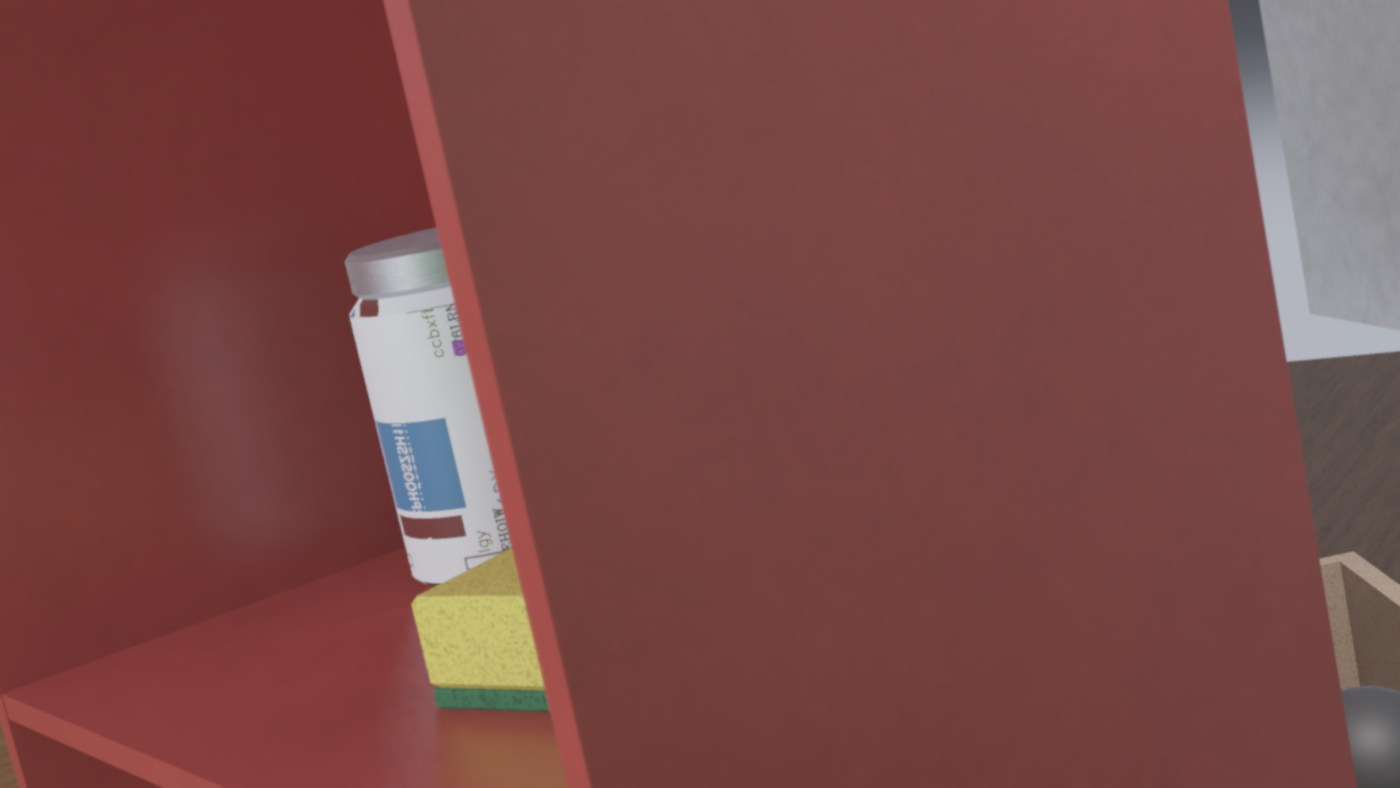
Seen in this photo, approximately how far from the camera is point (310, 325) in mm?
801

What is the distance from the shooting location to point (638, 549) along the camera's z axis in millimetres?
428

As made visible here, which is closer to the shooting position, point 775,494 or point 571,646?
point 571,646

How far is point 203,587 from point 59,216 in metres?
0.140

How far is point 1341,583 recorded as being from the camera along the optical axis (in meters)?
1.156

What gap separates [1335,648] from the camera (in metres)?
1.162

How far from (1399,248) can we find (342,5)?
506.2 centimetres

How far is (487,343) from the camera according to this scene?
0.407 metres

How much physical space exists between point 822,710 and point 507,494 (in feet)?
0.287

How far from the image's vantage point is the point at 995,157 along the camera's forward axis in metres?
0.481

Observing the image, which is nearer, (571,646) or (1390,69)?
(571,646)

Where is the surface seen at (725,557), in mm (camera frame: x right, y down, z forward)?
(5, 33, 441)

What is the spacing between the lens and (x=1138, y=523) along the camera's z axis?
0.511m

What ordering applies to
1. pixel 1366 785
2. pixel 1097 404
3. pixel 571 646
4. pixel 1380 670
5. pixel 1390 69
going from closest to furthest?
pixel 571 646 < pixel 1097 404 < pixel 1366 785 < pixel 1380 670 < pixel 1390 69

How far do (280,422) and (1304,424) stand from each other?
4343mm

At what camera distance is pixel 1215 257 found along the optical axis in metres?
0.524

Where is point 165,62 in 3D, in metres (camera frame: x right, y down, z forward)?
(-0.187, -0.116, 0.766)

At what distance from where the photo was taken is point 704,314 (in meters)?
0.436

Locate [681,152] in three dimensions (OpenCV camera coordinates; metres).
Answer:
(-0.004, -0.048, 0.432)

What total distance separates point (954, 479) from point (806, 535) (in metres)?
0.042

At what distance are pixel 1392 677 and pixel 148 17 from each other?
2.290ft

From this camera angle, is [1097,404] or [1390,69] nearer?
[1097,404]

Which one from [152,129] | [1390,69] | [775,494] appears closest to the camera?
[775,494]
